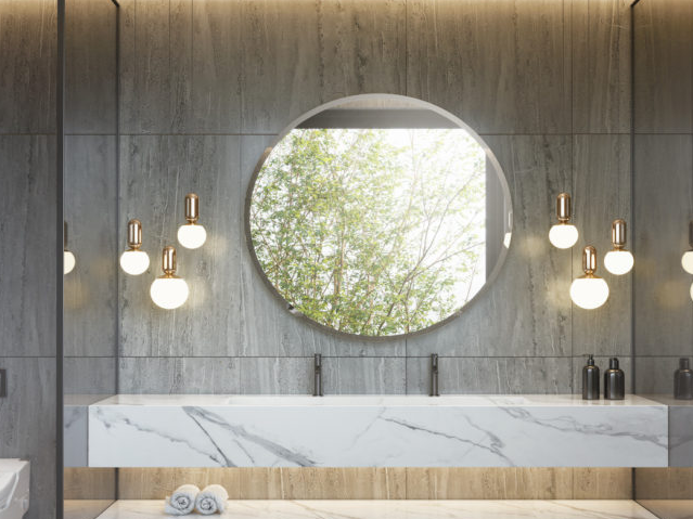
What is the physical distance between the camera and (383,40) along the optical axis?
12.0 feet

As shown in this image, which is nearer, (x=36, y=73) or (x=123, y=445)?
(x=123, y=445)

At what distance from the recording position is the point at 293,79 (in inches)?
143

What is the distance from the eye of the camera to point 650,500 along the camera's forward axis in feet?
10.9

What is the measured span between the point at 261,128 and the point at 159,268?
751 mm

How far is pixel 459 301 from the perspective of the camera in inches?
140

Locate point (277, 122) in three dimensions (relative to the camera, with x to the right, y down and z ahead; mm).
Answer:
(-301, -592, 3635)

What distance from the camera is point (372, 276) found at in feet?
11.6

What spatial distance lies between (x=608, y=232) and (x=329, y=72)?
1.40 metres

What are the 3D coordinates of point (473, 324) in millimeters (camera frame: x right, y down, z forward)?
(548, 281, 3585)

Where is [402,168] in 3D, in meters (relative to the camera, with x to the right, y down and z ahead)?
(0.24, -0.39, 3.56)

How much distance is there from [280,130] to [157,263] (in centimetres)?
79

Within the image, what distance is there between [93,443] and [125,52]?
5.51 feet

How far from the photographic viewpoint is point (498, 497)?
3553mm

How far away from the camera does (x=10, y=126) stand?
3709 millimetres

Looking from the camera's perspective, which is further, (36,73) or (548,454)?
(36,73)

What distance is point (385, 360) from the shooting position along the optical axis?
358cm

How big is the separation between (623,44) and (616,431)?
1676 millimetres

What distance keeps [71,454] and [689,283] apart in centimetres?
229

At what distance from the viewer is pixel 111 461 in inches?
124
